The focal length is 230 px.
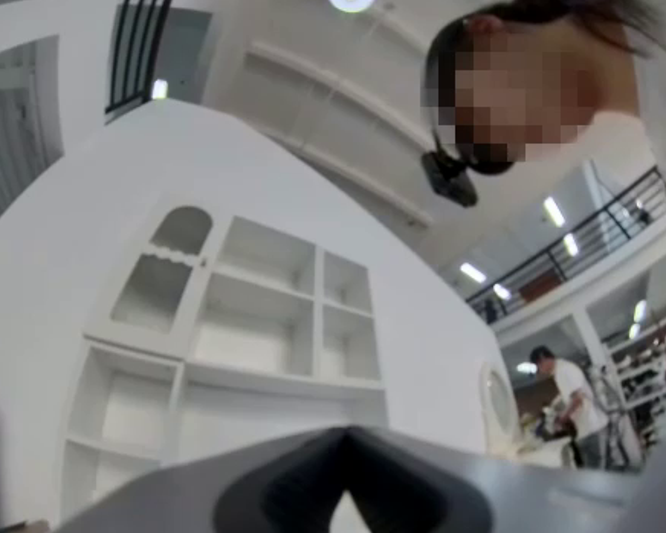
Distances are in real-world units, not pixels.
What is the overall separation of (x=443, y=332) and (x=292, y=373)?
131.8 cm

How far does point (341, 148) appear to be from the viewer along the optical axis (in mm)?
4978

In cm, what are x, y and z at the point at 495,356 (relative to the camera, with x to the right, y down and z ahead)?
(168.7, 87.1, 192.7)

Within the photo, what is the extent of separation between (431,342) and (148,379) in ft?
5.25

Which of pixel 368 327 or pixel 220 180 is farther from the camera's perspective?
pixel 220 180

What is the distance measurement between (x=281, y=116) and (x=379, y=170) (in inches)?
95.54

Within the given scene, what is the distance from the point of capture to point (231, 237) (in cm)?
102.4

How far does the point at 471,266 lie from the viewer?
6096 mm

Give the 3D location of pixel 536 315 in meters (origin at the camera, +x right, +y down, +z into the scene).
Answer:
(3.559, 0.701, 3.127)

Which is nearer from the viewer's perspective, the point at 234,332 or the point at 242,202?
the point at 234,332

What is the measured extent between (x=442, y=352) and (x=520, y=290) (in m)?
3.92

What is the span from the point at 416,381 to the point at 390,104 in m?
5.18

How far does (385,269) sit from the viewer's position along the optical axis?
67.92 inches

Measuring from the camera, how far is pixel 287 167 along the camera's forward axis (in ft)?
6.47

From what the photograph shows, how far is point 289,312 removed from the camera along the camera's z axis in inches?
36.40

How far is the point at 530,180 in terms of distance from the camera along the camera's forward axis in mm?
4317

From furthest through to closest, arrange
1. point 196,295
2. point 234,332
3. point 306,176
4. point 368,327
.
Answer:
point 306,176 > point 368,327 > point 234,332 > point 196,295

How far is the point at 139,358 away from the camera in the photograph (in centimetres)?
46.5

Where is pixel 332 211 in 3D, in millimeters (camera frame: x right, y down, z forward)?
(-7, -441, 1850)

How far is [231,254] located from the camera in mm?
1092

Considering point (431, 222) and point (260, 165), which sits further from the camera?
point (431, 222)

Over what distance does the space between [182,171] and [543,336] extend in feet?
18.30

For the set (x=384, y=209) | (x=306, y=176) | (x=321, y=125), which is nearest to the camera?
(x=306, y=176)
